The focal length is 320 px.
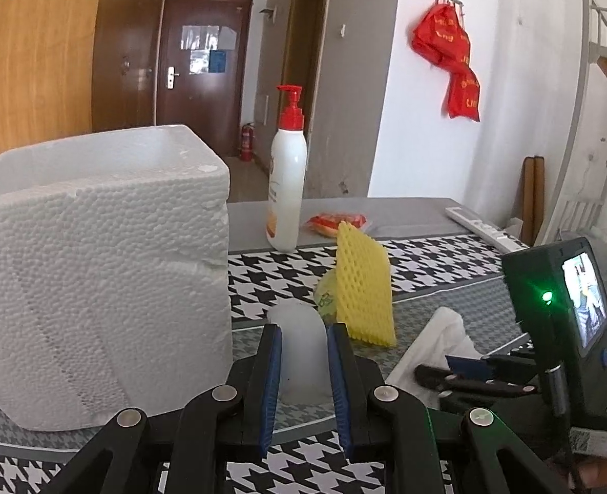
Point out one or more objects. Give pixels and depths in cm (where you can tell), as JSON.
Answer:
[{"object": "translucent white soft dome", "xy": [301, 356], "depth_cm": 12.1}, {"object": "white styrofoam box", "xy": [81, 274], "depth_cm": 11.2}, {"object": "red packet", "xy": [337, 223]}, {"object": "houndstooth cloth", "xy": [301, 474], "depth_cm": 16.0}, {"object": "yellow foam net sleeve", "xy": [365, 287]}, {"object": "white tissue", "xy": [442, 336], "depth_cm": 25.1}]

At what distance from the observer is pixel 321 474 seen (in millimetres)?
161

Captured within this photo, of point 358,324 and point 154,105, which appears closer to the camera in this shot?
point 358,324

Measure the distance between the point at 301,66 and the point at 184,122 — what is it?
64.90 inches

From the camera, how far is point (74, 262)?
0.108 m

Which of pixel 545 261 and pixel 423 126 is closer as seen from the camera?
pixel 545 261

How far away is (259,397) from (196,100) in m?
3.850

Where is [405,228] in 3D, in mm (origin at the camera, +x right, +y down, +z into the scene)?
(171, -31, 507)

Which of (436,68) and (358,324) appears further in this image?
(436,68)

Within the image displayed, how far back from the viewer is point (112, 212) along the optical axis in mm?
109

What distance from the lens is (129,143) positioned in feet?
0.746

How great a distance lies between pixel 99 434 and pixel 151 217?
87 millimetres

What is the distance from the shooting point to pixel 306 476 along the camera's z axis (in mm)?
159

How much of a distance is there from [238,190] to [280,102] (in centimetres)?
89.3

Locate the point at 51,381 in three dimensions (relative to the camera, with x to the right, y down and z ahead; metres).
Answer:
(-0.143, 0.076, 0.124)

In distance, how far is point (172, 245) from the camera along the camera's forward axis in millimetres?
130

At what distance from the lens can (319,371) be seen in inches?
4.65

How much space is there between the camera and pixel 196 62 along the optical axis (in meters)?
3.035
